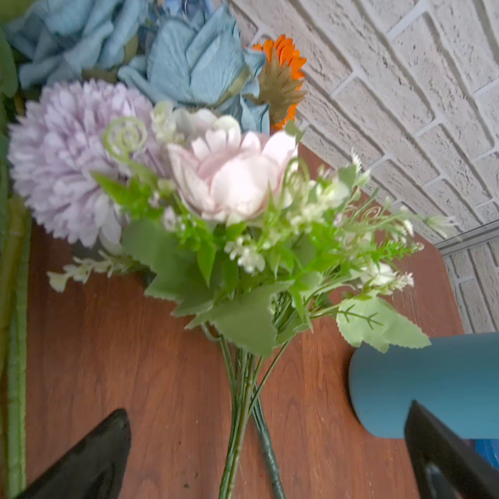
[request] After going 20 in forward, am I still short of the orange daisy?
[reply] no
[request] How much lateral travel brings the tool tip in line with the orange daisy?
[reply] right: 0.6 in
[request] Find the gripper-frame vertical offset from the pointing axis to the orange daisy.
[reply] up: 4.6 in
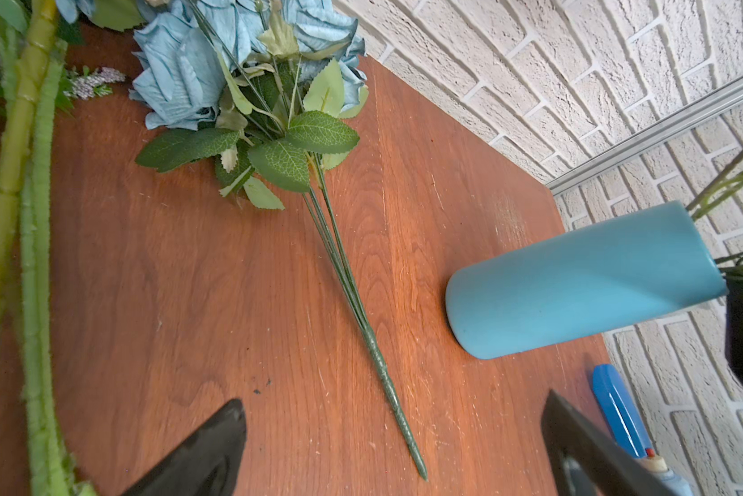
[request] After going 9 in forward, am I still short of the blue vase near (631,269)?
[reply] no
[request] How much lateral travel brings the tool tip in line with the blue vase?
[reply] right: 7.1 in
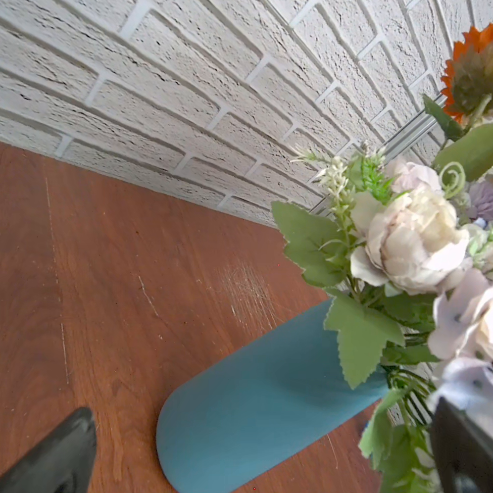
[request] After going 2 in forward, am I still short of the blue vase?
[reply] yes
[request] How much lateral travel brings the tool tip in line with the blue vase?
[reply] right: 0.3 in
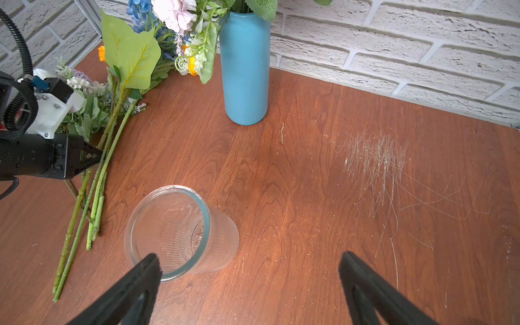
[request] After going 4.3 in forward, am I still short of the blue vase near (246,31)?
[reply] yes
